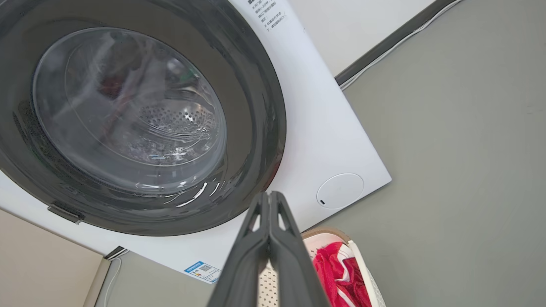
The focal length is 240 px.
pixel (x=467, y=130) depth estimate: 53.9 centimeters
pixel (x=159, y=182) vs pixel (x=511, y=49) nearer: pixel (x=159, y=182)
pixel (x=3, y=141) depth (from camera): 34.8 centimeters
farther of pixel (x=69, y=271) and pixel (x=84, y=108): pixel (x=69, y=271)
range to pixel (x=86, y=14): 28.0 centimeters
